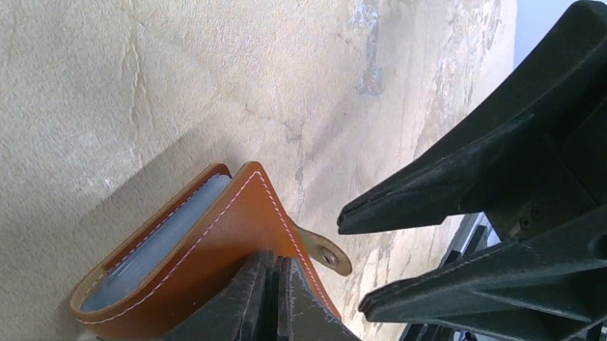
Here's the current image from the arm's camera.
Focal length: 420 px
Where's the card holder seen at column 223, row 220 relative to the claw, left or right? left
